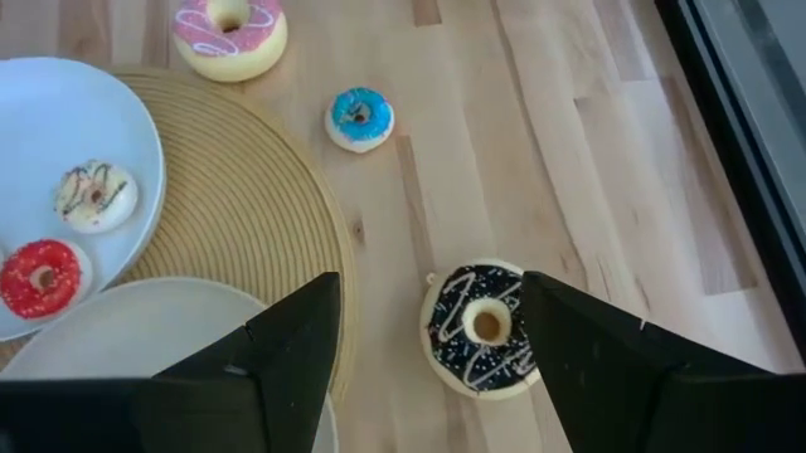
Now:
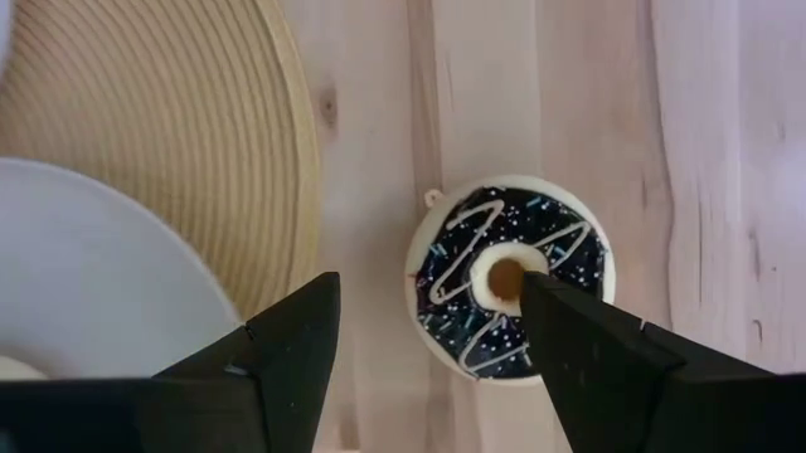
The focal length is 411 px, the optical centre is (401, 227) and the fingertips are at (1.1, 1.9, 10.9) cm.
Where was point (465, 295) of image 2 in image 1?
[461, 334]
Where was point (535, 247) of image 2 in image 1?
[499, 299]
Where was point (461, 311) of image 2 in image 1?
[460, 344]
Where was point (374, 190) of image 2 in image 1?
[393, 279]
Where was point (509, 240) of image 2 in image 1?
[482, 296]
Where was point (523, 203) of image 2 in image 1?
[486, 272]
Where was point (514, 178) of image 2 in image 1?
[479, 259]
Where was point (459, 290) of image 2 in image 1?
[456, 331]
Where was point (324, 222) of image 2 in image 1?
[363, 301]
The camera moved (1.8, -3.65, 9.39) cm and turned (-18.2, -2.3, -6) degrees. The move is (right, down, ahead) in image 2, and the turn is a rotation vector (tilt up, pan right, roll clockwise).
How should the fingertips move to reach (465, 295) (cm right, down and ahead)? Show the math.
Same point in image 1: (461, 334)
Lens distortion: small
Without the rotation = (461, 334) rotated by (18.2, 2.3, 6) degrees = (471, 208)
Disparity in y = 208 - 295 = -87 px
Pixels from centre = 208 - 227 = -19 px
Depth = (focal length × move down - pixels from centre × move ahead) / disparity = (411 × (-3.65) - (-19) × 9.39) / (-87) = (-1500.15 - (-178.41)) / (-87) = -1321.74 / (-87) = 15.2 cm
Right of the camera = (x - centre x) × depth / focal length = (465 - 401) × 15.2 / 411 = 2.4 cm
Down from the camera = (y - centre y) × depth / focal length = (295 - 227) × 15.2 / 411 = 2.5 cm
From the fingertips = (right, down, depth) - fingertips = (2.4, 2.5, 15.2) - (1.1, 1.9, 10.9) = (1.3, 0.6, 4.3) cm
Between the fingers? no
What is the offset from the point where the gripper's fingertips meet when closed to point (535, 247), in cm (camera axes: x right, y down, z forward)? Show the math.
Same point in image 1: (499, 299)
Lens distortion: small
Without the rotation = (499, 299) rotated by (18.2, 2.3, 6) degrees = (515, 178)
Disparity in y = 178 - 247 = -69 px
Pixels from centre = 178 - 227 = -49 px
Depth = (focal length × move down - pixels from centre × move ahead) / disparity = (411 × (-3.65) - (-49) × 9.39) / (-69) = (-1500.15 - (-460.11)) / (-69) = -1040.04 / (-69) = 15.1 cm
Right of the camera = (x - centre x) × depth / focal length = (535 - 401) × 15.1 / 411 = 4.9 cm
Down from the camera = (y - centre y) × depth / focal length = (247 - 227) × 15.1 / 411 = 0.7 cm
From the fingertips = (right, down, depth) - fingertips = (4.9, 0.7, 15.1) - (1.1, 1.9, 10.9) = (3.8, -1.2, 4.2) cm
Between the fingers? no
